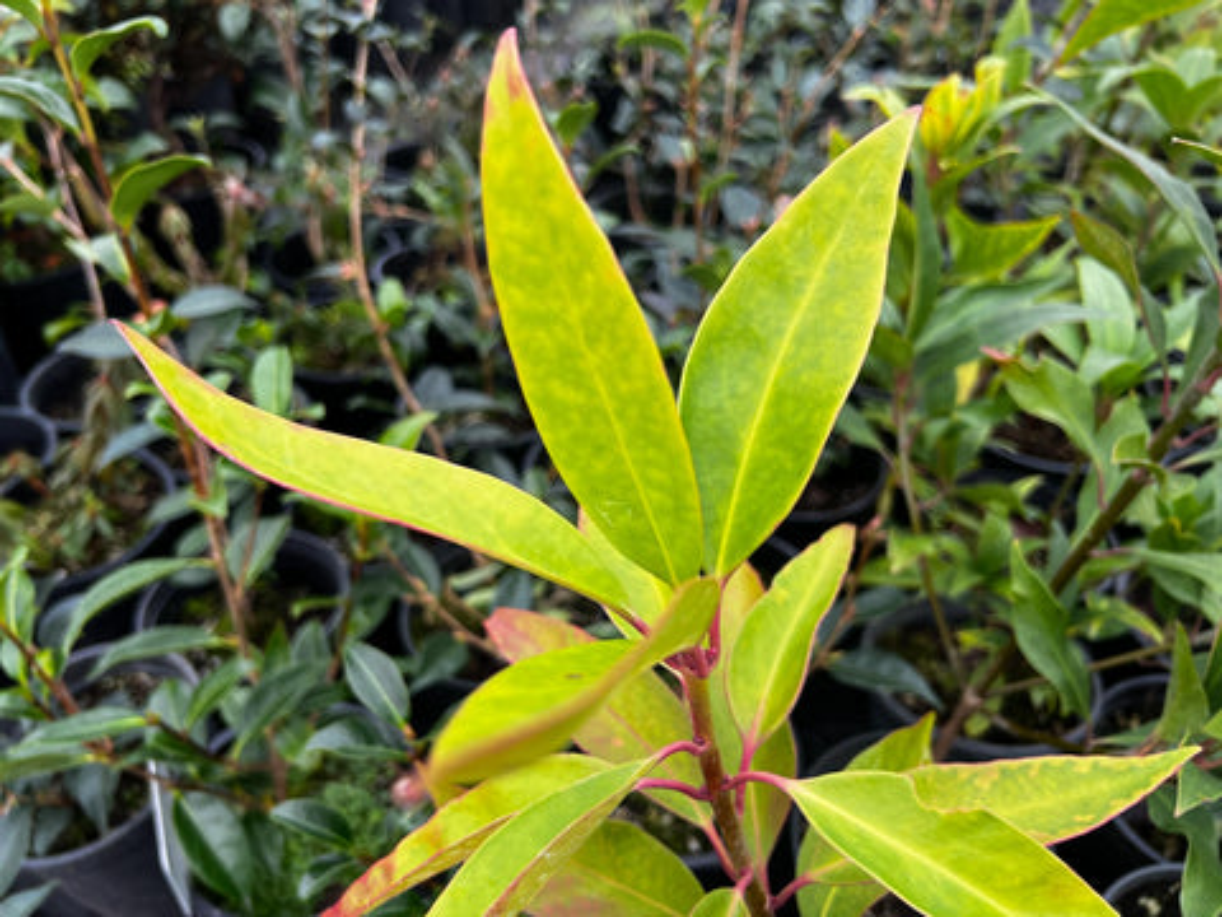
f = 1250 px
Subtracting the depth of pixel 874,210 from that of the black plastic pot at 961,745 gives 13.7 in.
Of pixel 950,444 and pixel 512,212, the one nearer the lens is pixel 512,212.
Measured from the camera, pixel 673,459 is 14.2 in away.
